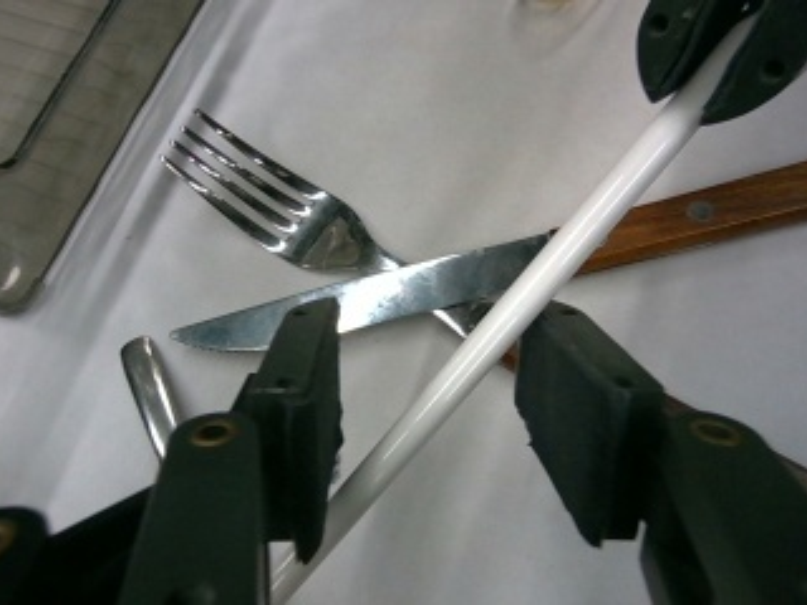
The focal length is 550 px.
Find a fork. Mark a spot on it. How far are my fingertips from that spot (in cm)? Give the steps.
Where the fingertips would meet: pixel (432, 339), depth ≈ 11.4 cm
Fork: pixel (308, 228), depth ≈ 16.2 cm
Ahead = object depth − fingertip depth = 16.2 − 11.4 = 4.8 cm
Right of the fingertips ≈ -3.2 cm
Down from the fingertips ≈ -3.0 cm
Straight-line distance = √(ahead² + right² + down²) = √(4.8² + (-3.2)² + (-3.0)²) = 6.5 cm
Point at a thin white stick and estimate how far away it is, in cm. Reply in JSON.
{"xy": [573, 245], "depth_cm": 8.8}
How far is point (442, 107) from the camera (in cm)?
17.1
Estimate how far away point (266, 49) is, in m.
0.187
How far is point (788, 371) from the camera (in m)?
0.136
